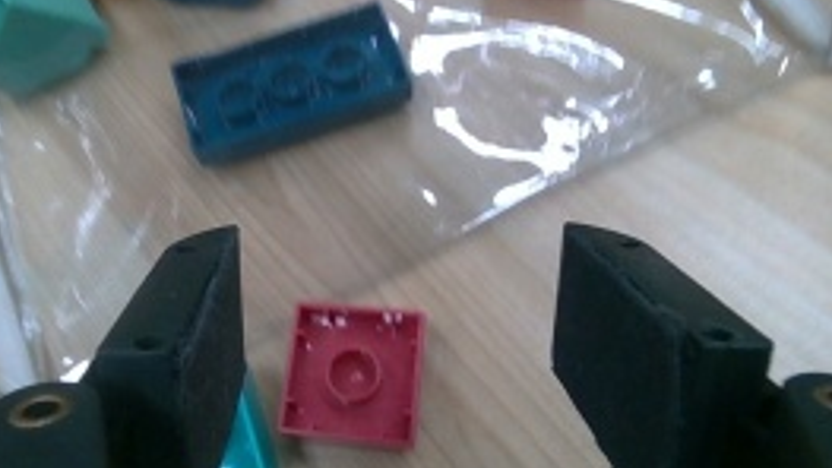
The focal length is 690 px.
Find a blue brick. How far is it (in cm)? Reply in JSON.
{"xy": [267, 93], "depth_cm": 19.7}
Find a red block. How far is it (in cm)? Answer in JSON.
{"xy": [355, 349], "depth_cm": 16.2}
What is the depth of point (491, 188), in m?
0.19
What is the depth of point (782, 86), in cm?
19.0
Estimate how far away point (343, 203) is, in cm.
19.1
